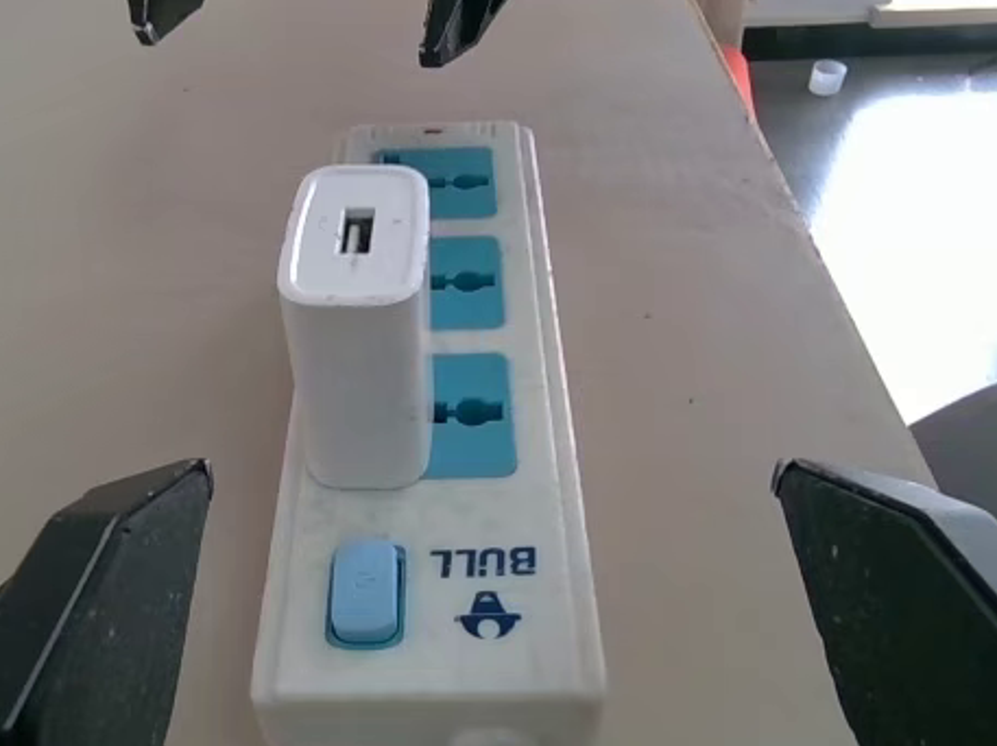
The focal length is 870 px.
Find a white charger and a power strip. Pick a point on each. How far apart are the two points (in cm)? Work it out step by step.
White charger: pixel (356, 347), depth ~ 13.2 cm
Power strip: pixel (433, 618), depth ~ 14.1 cm
Difference in the image plane ~ 4.5 cm
Depth difference = 14.1 - 13.2 = 0.9 cm
Distance = sqrt(difference in the image plane**2 + depth difference**2) = sqrt(4.5**2 + 0.9**2) = 4.6 cm
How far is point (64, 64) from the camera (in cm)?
34.9
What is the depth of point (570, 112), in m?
0.30
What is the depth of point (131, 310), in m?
0.24
